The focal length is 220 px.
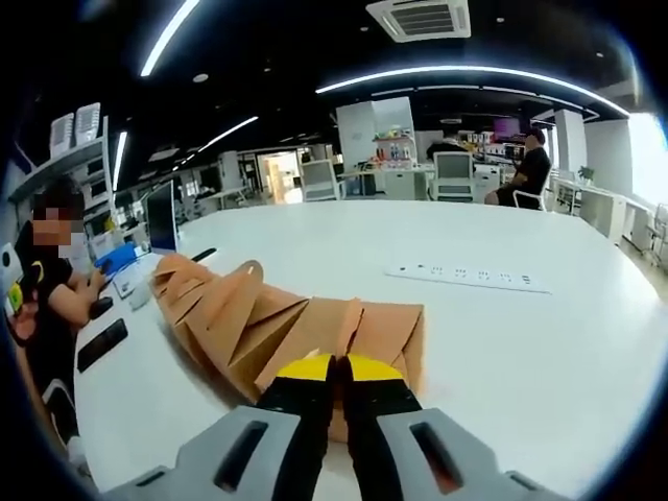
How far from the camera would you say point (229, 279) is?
0.185 meters

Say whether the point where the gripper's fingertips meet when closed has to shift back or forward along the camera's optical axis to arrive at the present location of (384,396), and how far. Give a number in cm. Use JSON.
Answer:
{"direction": "back", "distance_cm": 6.0}

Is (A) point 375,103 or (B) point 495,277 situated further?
(A) point 375,103

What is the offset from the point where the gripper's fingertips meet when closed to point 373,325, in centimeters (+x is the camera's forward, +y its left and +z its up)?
(-0.3, -0.9, 1.2)

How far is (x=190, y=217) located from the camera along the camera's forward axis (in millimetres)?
4551

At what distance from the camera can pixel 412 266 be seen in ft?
1.245

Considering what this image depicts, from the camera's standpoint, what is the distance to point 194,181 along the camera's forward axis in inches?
182.83

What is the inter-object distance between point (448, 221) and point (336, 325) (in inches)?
22.19

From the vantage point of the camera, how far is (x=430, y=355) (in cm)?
20.1

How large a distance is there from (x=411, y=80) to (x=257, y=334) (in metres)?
5.102

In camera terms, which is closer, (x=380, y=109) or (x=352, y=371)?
(x=352, y=371)

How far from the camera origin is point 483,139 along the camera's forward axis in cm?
413.3

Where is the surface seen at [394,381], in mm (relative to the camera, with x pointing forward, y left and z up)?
(77, -23, -53)

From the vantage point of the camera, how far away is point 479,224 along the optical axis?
1.748 feet

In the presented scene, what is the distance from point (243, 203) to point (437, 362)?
5482 mm

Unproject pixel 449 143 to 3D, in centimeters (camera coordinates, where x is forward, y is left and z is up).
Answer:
(204.5, -125.8, 123.1)

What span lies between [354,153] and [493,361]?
5.393m

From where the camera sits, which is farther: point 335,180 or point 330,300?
point 335,180

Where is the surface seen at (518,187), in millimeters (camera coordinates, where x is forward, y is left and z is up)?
(1451, -1652, 594)

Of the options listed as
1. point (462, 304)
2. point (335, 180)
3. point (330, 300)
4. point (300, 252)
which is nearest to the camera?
point (330, 300)

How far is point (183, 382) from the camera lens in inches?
7.23

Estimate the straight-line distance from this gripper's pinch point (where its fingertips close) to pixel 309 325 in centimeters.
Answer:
4.0

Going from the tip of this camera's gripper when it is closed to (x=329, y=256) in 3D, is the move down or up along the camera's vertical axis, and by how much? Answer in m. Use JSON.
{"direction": "up", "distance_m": 0.046}

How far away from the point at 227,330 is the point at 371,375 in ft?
0.381

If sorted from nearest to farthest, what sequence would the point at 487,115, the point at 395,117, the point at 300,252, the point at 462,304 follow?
the point at 462,304 < the point at 300,252 < the point at 395,117 < the point at 487,115

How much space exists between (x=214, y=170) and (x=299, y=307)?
20.019ft

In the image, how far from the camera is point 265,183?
5173 mm
